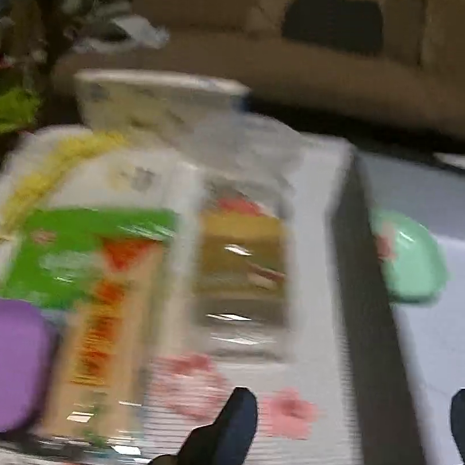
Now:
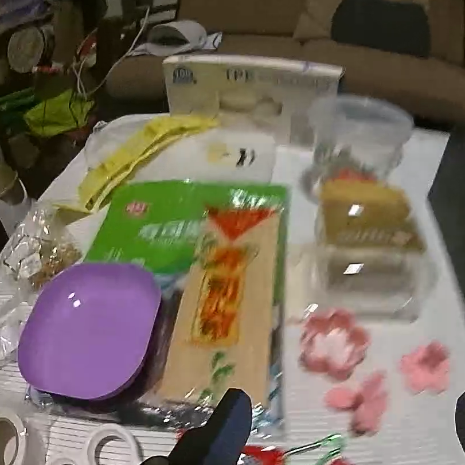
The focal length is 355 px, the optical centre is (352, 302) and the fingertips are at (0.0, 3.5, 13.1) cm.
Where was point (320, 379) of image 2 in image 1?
[180, 421]
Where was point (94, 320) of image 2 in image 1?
out of view
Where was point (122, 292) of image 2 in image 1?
[20, 328]
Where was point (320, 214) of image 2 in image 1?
[198, 247]
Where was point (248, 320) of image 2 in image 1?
[120, 360]
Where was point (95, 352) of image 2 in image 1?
out of view
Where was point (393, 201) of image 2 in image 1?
[268, 231]
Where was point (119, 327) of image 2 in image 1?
[16, 362]
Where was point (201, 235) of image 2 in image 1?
[91, 269]
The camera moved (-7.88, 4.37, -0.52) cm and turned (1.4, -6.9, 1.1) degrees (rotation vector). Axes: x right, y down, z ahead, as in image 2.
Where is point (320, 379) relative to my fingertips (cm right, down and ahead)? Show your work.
In image 1: (180, 421)
Lens distortion: too large to triangulate
Depth ≈ 26.4 cm
Right of the camera = (x − centre x) × depth ÷ focal length = (320 − 352) × 26.4 ÷ 355 = -2.4 cm
Down from the camera = (y − centre y) × depth ÷ focal length = (379 − 302) × 26.4 ÷ 355 = 5.7 cm
From the fingertips = (right, down, depth) − fingertips = (-2.4, 5.7, 26.4) − (0.0, 3.5, 13.1) = (-2.4, 2.2, 13.3) cm
Between the fingers? no
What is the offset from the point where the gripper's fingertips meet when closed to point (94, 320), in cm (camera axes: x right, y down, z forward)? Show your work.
In image 1: out of view, so can't triangulate
Depth ≈ 23.8 cm
Right of the camera ≈ -21.4 cm
Down from the camera ≈ 1.4 cm
From the fingertips = (right, down, depth) − fingertips = (-21.4, 1.4, 23.8) − (0.0, 3.5, 13.1) = (-21.4, -2.1, 10.7) cm
Between the fingers? no
